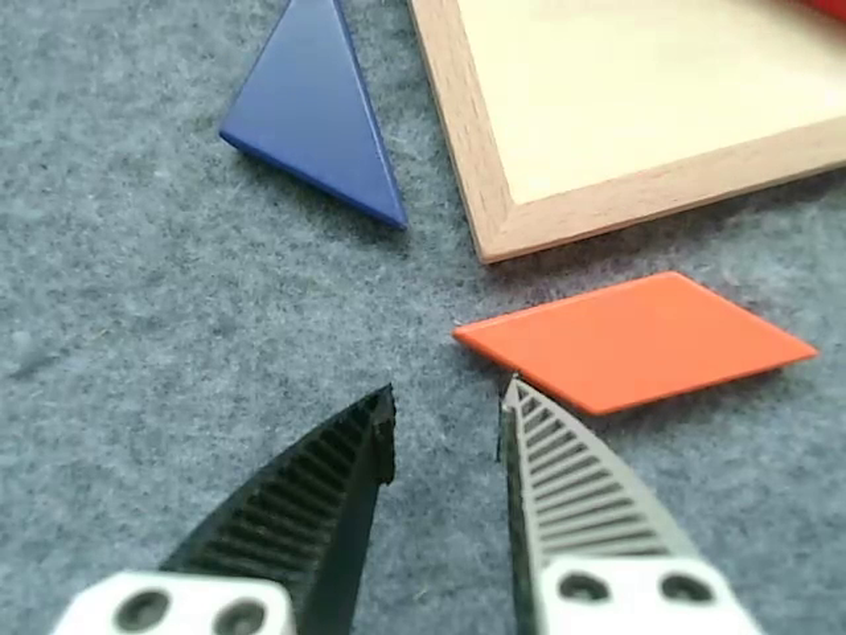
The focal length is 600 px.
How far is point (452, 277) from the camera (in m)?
0.135
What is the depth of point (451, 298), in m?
0.135
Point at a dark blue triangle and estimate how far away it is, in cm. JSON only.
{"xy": [300, 113], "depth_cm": 13.0}
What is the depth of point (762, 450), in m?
0.130
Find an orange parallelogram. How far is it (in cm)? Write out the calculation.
Pixel: (617, 347)
Endpoints: (619, 285), (650, 401)
Size in pixels = sqrt((650 - 619)^2 + (401 - 285)^2) = 120 px
True size: about 2.5 cm
Depth = focal length * true size / size in pixels = 600 * 2.5 / 120 = 12.5 cm
